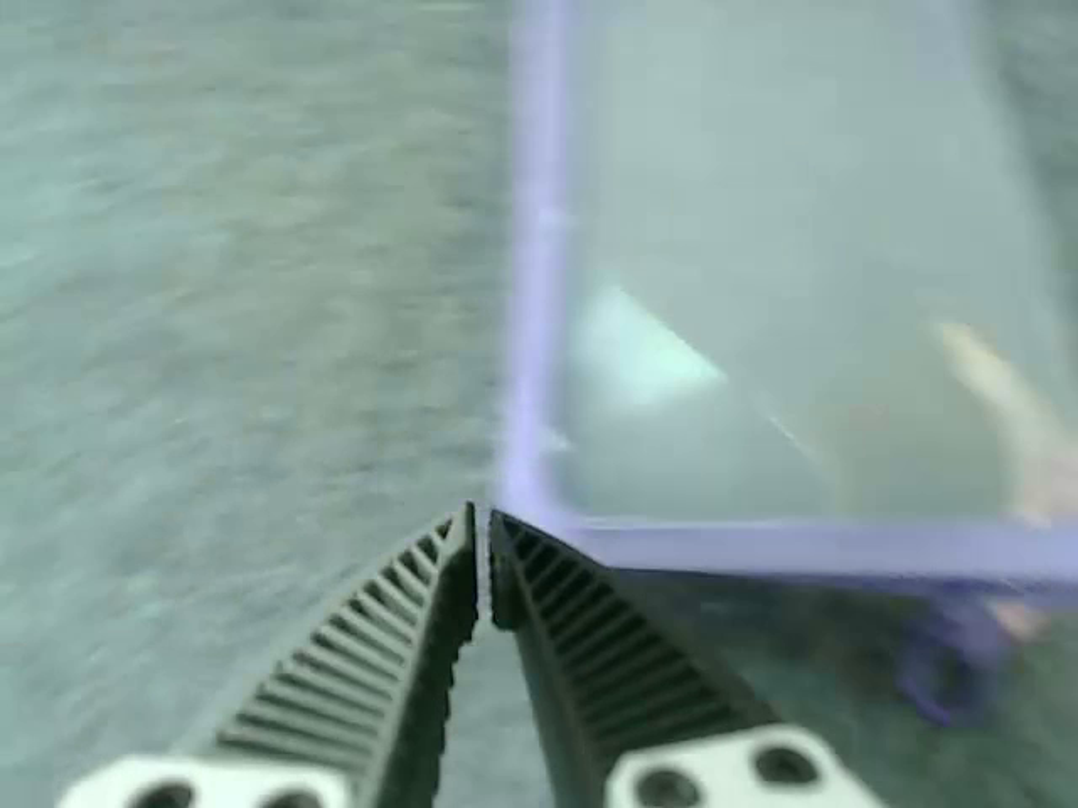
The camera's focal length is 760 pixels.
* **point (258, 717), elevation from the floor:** 0.104 m
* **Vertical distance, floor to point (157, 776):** 0.114 m
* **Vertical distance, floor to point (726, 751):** 0.103 m
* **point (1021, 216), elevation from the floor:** 0.000 m
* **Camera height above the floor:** 0.188 m
